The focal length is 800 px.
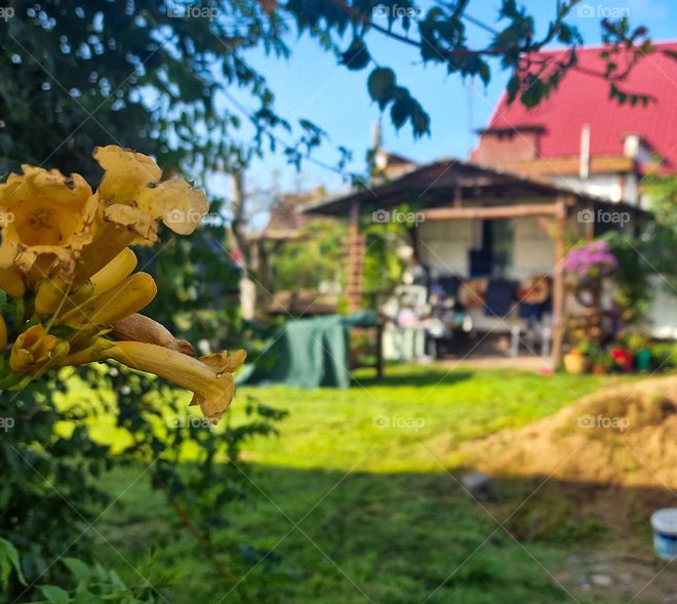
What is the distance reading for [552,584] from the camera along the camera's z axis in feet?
11.9

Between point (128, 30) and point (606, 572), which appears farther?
point (606, 572)

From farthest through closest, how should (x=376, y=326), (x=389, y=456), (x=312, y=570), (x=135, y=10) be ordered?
1. (x=376, y=326)
2. (x=389, y=456)
3. (x=312, y=570)
4. (x=135, y=10)

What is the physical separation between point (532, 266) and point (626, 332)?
2.29 metres

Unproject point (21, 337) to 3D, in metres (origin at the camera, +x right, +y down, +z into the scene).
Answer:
(-0.20, 0.02, 0.52)

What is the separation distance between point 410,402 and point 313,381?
5.90ft

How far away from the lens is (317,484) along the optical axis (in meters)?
5.26

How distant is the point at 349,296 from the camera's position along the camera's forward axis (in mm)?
12142

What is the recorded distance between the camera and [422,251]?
1306cm

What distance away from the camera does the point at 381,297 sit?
40.1 feet

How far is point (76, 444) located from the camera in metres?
1.98

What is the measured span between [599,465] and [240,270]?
13.0 feet

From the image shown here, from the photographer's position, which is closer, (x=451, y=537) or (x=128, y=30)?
(x=128, y=30)

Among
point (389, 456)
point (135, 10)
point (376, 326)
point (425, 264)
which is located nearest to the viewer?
point (135, 10)

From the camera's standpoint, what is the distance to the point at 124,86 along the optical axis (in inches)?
84.2

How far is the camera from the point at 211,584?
3488 millimetres

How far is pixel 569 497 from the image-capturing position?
5068 millimetres

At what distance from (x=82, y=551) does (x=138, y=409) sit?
382mm

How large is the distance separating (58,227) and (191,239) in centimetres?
175

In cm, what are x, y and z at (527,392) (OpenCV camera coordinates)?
(202, 97, 846)

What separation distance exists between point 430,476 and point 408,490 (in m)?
0.40

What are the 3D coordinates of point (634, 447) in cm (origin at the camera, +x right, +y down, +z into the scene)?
(215, 106, 569)

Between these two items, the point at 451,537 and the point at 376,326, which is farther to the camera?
the point at 376,326
